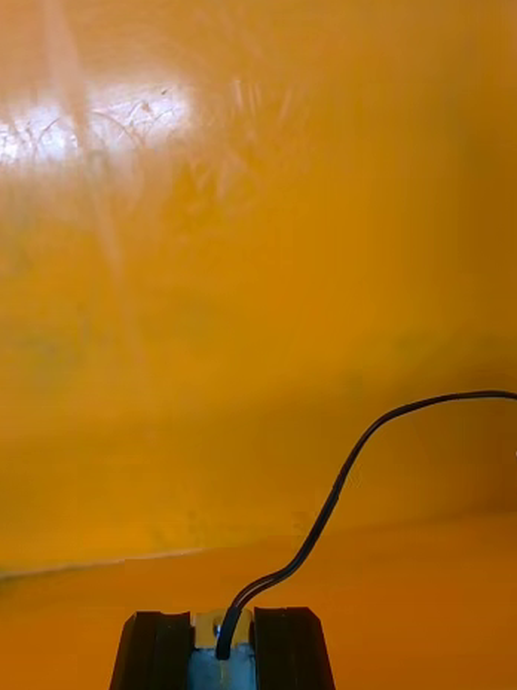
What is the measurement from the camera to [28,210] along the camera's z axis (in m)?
0.170

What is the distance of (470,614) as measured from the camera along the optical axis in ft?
0.548

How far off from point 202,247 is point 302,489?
8.9cm

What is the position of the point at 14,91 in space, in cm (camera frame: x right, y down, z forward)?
(-6.8, -7.1, 16.0)

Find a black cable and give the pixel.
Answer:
[329, 512]

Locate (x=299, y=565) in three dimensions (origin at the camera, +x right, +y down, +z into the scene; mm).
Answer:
(14, 74, 196)

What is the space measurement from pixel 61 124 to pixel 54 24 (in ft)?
0.083

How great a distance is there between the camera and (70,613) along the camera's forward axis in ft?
0.628

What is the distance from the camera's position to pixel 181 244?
17.4 centimetres

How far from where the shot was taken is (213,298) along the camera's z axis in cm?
18.0

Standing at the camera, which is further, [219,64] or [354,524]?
[354,524]

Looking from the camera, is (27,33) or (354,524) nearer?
(27,33)

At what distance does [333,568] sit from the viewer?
0.193 m

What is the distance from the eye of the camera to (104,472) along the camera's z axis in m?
0.199

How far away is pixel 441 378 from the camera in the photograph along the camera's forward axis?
0.189m

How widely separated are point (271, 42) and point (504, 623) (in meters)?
0.171

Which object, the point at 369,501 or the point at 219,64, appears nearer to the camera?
the point at 219,64

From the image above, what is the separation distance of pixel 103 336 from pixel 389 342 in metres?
0.090
